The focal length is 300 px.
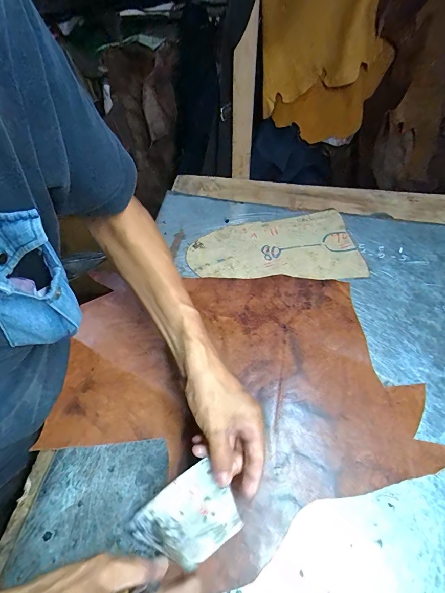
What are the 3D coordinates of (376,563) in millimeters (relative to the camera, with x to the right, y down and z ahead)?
(152, 265, 293)

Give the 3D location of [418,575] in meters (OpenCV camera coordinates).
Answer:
(0.191, 0.272, 0.288)

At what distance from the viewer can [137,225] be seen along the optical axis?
338 millimetres

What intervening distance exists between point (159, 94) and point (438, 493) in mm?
1579

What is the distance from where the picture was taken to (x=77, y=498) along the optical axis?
1.044ft

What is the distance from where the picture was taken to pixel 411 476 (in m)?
0.33

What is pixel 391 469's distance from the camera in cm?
33.6

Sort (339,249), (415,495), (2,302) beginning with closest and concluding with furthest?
(2,302) < (415,495) < (339,249)

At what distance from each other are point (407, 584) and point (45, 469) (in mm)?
392

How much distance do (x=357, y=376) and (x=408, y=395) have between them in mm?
67

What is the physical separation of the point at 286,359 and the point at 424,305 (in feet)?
0.80

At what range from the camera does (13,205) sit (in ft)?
0.68

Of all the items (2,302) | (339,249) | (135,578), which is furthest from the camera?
(339,249)

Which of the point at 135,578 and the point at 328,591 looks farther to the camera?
the point at 328,591

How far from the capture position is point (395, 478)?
1.085 feet

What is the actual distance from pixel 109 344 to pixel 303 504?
31.0cm

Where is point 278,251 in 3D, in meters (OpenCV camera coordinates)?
(0.100, -0.080, 0.526)

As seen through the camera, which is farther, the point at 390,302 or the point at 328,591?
the point at 390,302

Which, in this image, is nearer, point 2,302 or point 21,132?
point 21,132

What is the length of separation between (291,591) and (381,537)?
0.346 feet

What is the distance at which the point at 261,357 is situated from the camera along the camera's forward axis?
16.24 inches

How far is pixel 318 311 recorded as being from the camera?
45.4 centimetres

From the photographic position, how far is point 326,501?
1.050 feet
